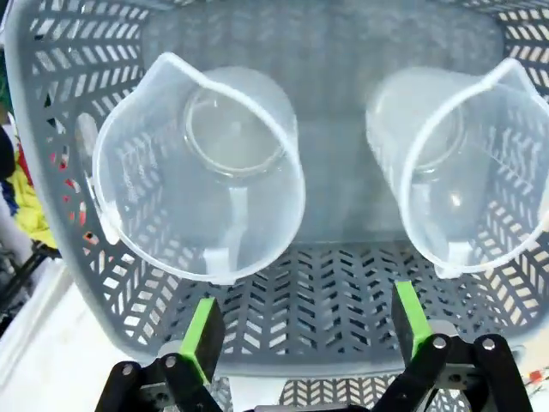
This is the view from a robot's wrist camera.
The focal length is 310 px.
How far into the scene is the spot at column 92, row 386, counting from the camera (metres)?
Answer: Estimated at 1.064 m.
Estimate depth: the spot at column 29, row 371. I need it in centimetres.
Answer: It's 87.1 cm away.
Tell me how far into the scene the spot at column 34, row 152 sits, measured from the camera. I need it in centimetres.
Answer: Depth: 11.4 cm.
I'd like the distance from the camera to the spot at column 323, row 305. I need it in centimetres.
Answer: 20.7 cm or so.
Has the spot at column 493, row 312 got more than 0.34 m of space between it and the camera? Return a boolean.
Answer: false
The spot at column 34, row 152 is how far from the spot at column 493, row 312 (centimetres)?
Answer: 29.9 cm or so.
